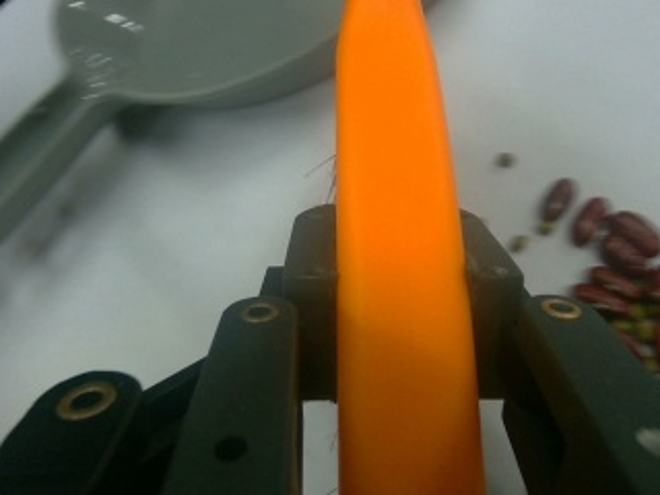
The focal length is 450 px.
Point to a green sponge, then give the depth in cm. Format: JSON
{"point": null, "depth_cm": null}
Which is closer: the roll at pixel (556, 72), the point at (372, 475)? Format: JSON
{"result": null}
